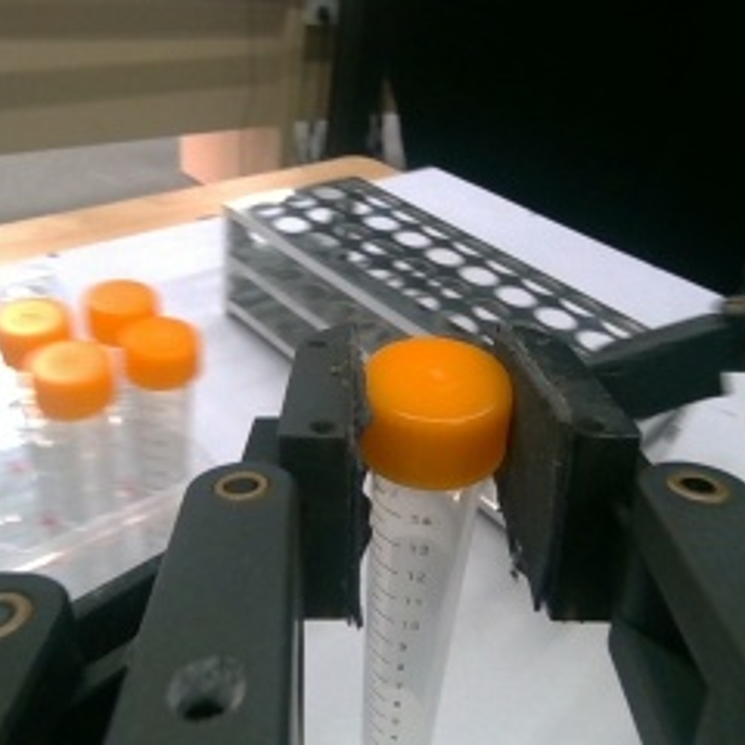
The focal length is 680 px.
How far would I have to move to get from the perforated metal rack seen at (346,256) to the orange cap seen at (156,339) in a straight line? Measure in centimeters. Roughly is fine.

Approximately 18 centimeters.

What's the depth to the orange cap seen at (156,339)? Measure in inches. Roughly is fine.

Estimated at 7 inches.

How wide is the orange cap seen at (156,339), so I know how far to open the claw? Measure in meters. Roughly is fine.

Somewhere near 0.02 meters.

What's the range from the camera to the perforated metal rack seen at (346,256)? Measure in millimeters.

The depth is 339 millimeters.

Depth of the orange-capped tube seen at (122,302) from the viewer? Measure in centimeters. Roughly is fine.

Roughly 19 centimeters.

